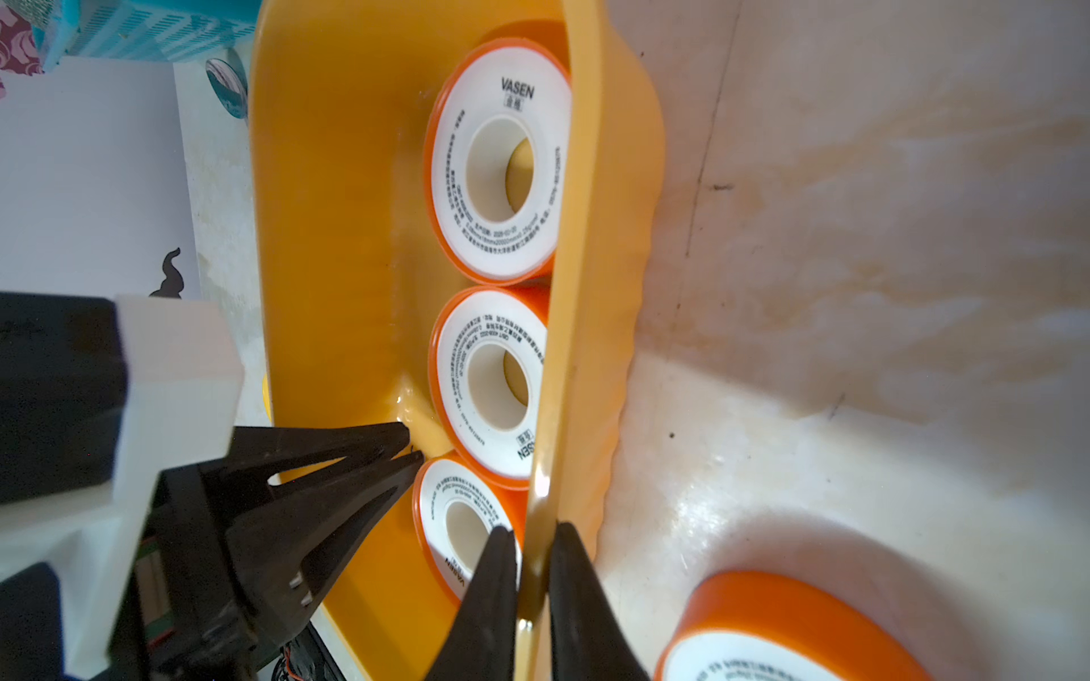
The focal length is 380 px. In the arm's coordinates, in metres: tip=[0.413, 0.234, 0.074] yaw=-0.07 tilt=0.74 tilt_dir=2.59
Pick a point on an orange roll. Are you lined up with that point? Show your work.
Orange roll: pixel (460, 507)
Going straight down, the gripper lands at: (597, 493)
Error right in the image ≈ -0.073 m
Error up in the image ≈ -0.035 m
Image right, in the arm's axes = (cos(yaw), sin(yaw)) = (cos(-0.07), sin(-0.07)) = (0.998, -0.070)
Image up, in the arm's axes = (-sin(yaw), cos(yaw)) = (0.070, 0.998)
Move = error right × image right + error up × image up = -0.073 × (0.998, -0.070) + (-0.035) × (0.070, 0.998) = (-0.075, -0.030) m
Target = tip + move = (0.413, 0.234) + (-0.075, -0.030) = (0.338, 0.204) m
Length of the move = √((-0.075)² + (-0.030)²) = 0.081 m
Lined up (within 0.02 m)? 0.081 ≥ 0.02, so no
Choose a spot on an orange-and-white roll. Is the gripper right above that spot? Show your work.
Orange-and-white roll: pixel (486, 362)
Going straight down, the gripper lands at: (597, 493)
Error right in the image ≈ -0.056 m
Error up in the image ≈ 0.029 m
Image right, in the arm's axes = (cos(yaw), sin(yaw)) = (cos(-0.07), sin(-0.07)) = (0.998, -0.070)
Image up, in the arm's axes = (-sin(yaw), cos(yaw)) = (0.070, 0.998)
Move = error right × image right + error up × image up = -0.056 × (0.998, -0.070) + 0.029 × (0.070, 0.998) = (-0.054, 0.033) m
Target = tip + move = (0.413, 0.234) + (-0.054, 0.033) = (0.359, 0.267) m
Length of the move = √((-0.054)² + 0.033²) = 0.063 m
Lined up (within 0.02 m)? 0.063 ≥ 0.02, so no
